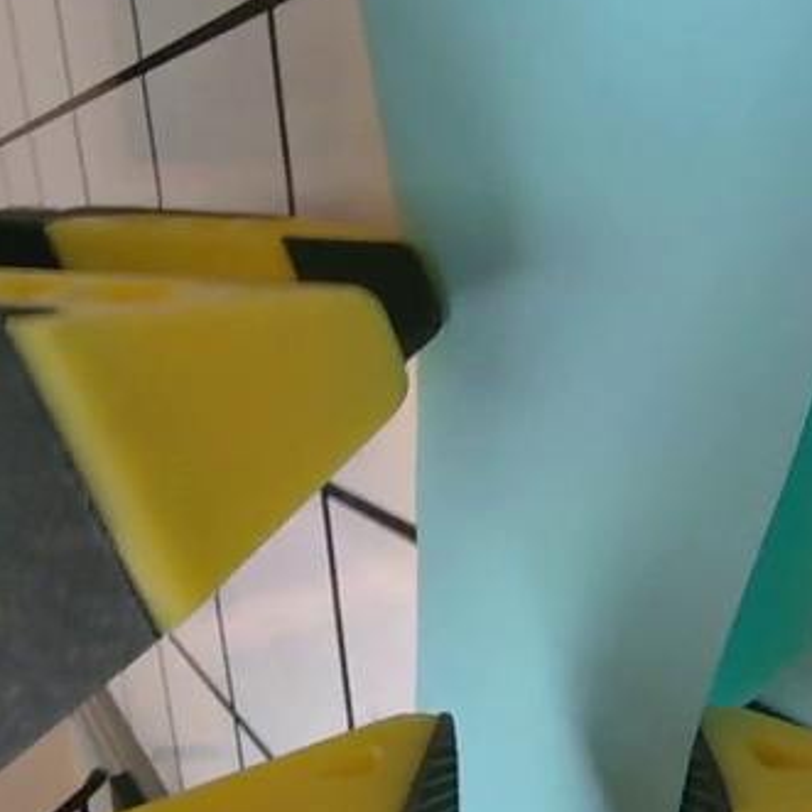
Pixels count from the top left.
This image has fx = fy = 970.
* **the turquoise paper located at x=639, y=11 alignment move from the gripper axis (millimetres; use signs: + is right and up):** [8, 63]
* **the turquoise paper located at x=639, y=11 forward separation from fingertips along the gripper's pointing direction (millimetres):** 47
